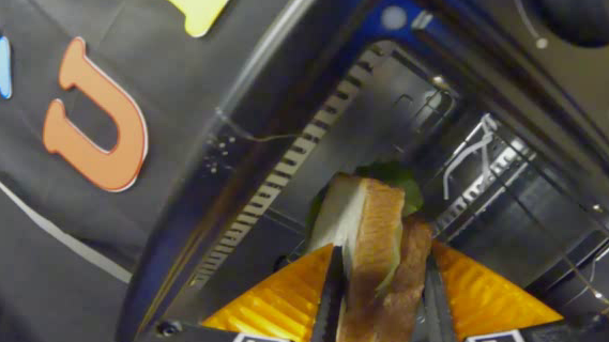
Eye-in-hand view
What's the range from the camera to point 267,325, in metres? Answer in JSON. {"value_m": 0.098}
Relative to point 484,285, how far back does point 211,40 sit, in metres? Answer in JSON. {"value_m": 0.422}
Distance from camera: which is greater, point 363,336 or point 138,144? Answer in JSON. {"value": "point 138,144"}
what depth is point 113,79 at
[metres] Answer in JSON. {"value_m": 0.587}
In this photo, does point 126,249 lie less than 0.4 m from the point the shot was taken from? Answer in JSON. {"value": false}
